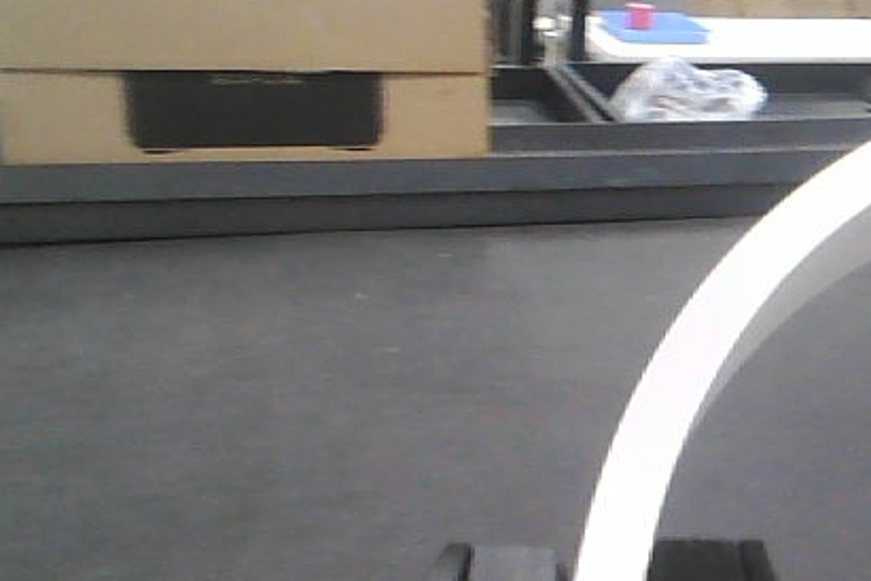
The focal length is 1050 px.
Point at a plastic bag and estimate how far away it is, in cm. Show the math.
Pixel: (666, 90)
Opposite edges: (617, 90), (761, 87)
Apparent size = √((761 − 617)² + (90 − 87)²) = 144 px
True size ≈ 19.7 cm
Depth = focal length × true size / apparent size = 1050 × 19.7 / 144 = 143.6 cm
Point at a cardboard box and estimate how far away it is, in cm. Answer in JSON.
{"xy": [145, 41], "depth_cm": 103.8}
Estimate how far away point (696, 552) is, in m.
0.108
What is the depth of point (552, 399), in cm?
78.5
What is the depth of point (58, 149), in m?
1.074
